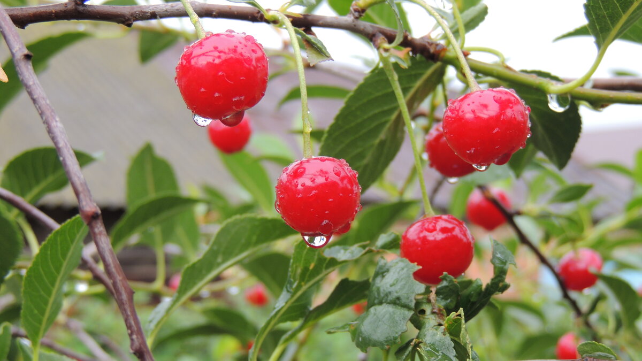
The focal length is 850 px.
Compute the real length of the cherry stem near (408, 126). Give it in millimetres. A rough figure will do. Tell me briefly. About 40 millimetres.
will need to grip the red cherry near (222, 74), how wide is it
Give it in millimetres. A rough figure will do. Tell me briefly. Probably around 18 millimetres.
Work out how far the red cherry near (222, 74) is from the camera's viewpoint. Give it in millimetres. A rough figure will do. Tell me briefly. Around 167 millimetres.
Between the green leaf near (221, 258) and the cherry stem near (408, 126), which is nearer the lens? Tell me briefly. The cherry stem, it seems.
